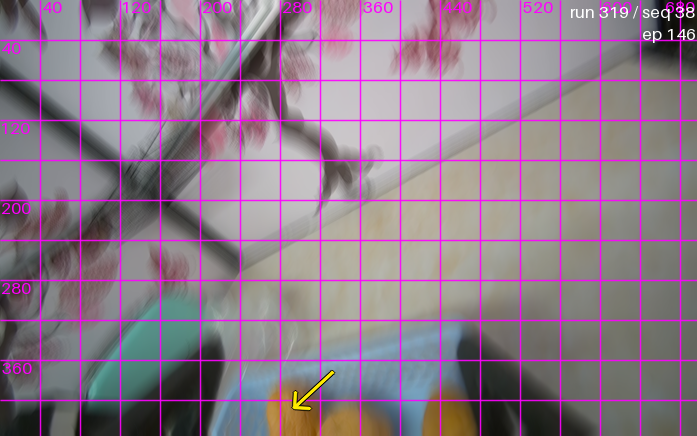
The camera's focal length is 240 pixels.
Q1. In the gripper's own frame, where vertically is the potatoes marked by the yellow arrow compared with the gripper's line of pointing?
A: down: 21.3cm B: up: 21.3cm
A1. A

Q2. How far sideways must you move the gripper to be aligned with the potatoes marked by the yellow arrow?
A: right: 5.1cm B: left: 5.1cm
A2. B

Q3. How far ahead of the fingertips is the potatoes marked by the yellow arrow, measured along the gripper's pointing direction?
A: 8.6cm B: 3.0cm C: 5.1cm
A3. A

